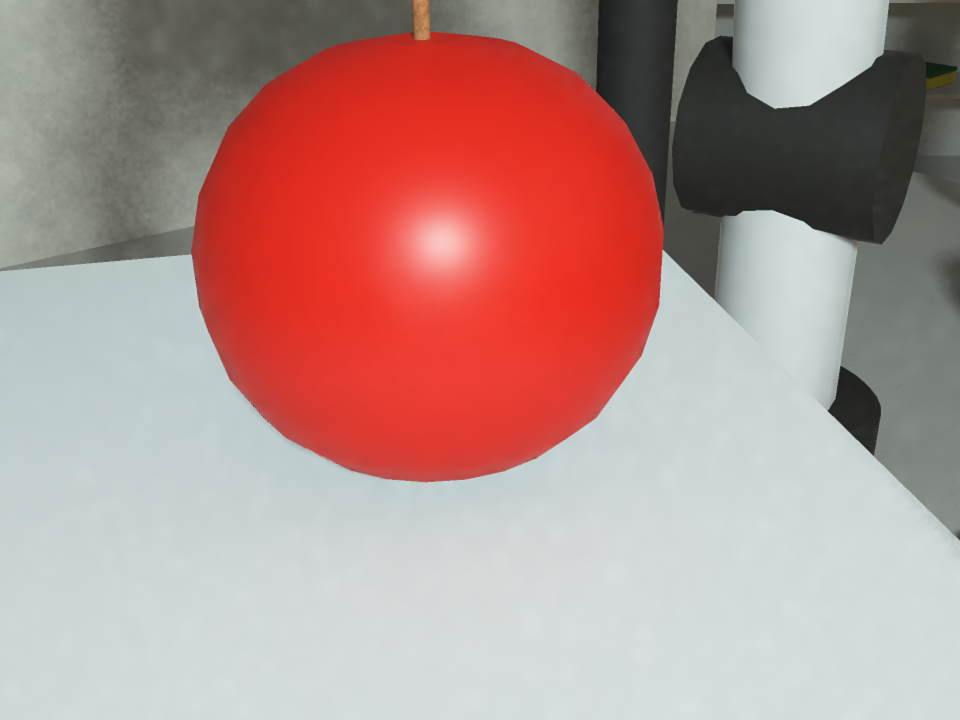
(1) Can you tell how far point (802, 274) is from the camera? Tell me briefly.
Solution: The picture puts point (802, 274) at a depth of 22.5 inches.
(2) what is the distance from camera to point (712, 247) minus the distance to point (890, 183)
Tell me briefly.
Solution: Relative to point (890, 183), point (712, 247) is further back by 15.9 inches.
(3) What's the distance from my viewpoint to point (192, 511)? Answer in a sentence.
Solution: Relative to the camera, point (192, 511) sits at a depth of 6.7 inches.
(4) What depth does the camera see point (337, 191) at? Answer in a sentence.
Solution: Relative to the camera, point (337, 191) sits at a depth of 5.5 inches.
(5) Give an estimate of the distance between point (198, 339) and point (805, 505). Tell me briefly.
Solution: Point (198, 339) and point (805, 505) are 5.0 inches apart.
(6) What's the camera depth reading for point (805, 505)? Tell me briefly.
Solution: Point (805, 505) is at a depth of 6.7 inches.
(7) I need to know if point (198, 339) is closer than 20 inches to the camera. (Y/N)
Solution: Y
